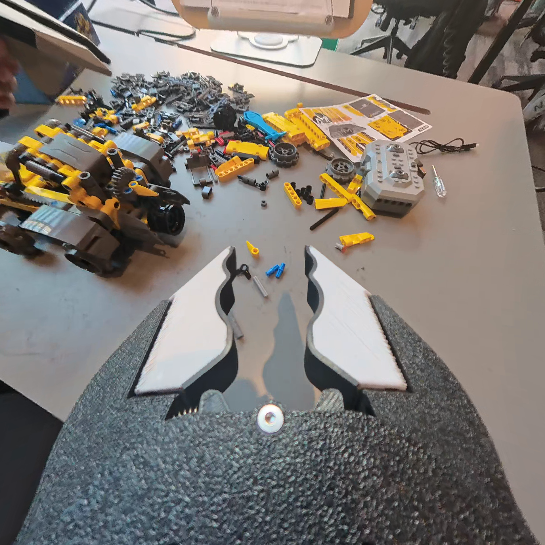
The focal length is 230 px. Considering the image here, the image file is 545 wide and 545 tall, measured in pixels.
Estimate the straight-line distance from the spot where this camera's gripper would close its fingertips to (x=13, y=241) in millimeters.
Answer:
234

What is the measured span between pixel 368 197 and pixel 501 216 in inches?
6.81

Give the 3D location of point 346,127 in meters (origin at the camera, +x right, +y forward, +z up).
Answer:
(0.115, 0.358, 0.226)

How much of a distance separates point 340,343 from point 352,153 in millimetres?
326

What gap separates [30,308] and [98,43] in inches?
22.11

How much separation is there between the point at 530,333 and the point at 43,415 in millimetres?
499

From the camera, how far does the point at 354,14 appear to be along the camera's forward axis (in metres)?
0.396

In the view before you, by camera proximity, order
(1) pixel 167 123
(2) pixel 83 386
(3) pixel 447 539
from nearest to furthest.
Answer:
(3) pixel 447 539, (2) pixel 83 386, (1) pixel 167 123

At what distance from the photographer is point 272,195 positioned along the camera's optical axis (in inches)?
11.15

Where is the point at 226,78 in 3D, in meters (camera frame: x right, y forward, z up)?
(-0.087, 0.428, 0.363)

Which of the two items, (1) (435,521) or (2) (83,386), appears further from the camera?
(2) (83,386)

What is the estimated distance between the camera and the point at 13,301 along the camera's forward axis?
203 millimetres

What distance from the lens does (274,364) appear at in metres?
0.188

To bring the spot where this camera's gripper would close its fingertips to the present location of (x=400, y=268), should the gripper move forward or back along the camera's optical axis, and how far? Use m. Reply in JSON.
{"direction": "forward", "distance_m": 0.086}

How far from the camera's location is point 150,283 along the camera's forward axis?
0.218 meters

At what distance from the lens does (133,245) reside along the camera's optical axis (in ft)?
0.758

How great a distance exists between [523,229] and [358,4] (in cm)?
45.0

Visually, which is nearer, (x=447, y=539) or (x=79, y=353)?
(x=447, y=539)

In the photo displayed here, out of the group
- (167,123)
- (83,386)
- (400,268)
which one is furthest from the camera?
(167,123)

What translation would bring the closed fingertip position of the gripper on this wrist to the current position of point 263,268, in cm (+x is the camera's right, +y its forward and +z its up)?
(-0.9, 7.9, -1.0)

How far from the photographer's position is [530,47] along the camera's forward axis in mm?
2382

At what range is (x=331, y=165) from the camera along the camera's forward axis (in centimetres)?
29.9

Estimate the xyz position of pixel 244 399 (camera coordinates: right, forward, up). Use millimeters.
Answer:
(-22, 174, -97)

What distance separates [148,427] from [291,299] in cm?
17.1

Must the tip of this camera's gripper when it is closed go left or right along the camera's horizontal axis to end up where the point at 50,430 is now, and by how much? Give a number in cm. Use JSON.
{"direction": "left", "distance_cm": 23.8}

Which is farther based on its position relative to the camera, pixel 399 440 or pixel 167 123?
pixel 167 123

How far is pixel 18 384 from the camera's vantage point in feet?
0.567
